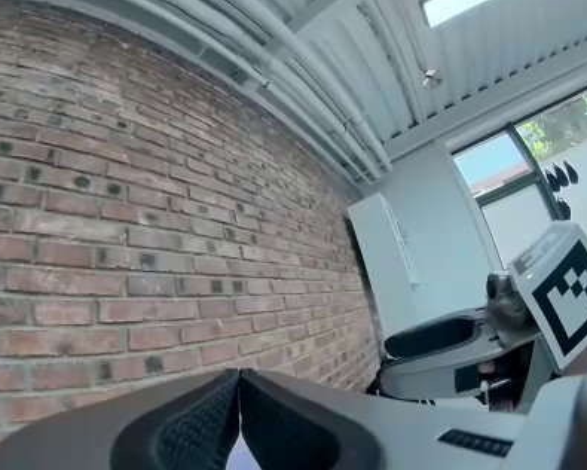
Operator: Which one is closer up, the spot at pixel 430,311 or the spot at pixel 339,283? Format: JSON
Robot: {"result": "spot at pixel 339,283"}
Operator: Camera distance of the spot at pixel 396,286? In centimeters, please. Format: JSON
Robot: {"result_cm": 147.1}
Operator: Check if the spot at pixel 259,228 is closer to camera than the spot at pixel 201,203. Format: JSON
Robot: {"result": false}
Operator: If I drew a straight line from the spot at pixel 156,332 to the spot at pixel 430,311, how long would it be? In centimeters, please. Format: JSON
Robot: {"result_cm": 263.0}
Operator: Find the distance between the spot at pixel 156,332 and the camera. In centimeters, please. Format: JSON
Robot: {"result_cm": 39.2}
